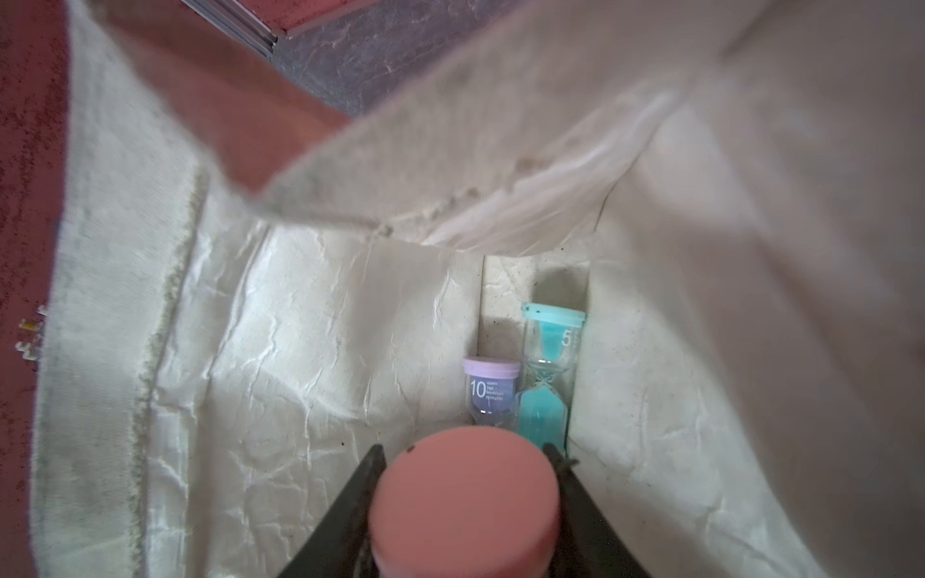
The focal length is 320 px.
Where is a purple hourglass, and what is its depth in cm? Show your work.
Pixel: (491, 386)
Edge pixels: (468, 390), (516, 394)
Apparent span = √((516 − 468)² + (394 − 390)²) = 48 px
Actual span ≈ 3.5 cm
Distance = focal length × actual span ÷ apparent span = 320 × 3.5 ÷ 48 = 23.3 cm
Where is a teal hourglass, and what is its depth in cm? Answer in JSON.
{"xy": [545, 395], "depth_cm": 22.4}
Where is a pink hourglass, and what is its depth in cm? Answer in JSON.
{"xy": [466, 505], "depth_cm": 6.9}
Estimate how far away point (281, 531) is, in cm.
15.4
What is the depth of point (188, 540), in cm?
12.9
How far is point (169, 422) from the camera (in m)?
0.130
